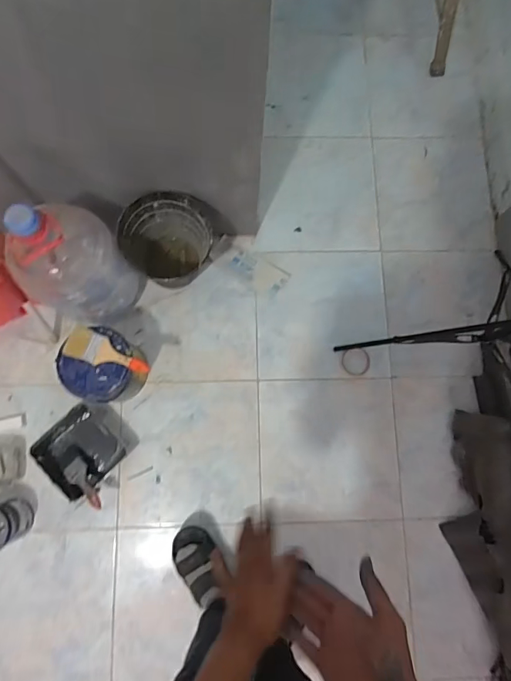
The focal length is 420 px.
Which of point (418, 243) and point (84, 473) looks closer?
point (84, 473)

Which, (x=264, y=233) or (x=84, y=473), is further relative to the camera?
(x=264, y=233)

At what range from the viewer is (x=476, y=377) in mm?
1244

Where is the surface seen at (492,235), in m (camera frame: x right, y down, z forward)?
(0.757, -0.337, 1.331)

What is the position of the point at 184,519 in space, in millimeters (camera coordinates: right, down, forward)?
(-196, 495, 1154)

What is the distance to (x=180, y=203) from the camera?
3.562 feet

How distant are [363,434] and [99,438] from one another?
75.5 centimetres

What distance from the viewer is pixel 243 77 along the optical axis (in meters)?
0.91

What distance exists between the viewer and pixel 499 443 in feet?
3.69

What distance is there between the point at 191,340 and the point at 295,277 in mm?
372

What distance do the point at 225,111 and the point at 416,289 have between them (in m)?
0.77

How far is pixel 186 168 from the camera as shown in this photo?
3.346 ft

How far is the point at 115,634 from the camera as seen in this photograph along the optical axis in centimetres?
109.6

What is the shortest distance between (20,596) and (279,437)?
31.95 inches

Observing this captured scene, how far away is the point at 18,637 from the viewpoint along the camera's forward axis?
1095mm

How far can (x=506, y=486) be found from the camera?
111.1cm

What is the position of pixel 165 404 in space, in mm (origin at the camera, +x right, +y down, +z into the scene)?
(-260, 185, 1208)

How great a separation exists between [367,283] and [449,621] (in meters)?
0.97

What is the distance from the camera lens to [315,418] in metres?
1.23

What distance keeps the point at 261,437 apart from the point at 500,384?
2.327 feet

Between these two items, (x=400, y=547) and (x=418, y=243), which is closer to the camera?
(x=400, y=547)
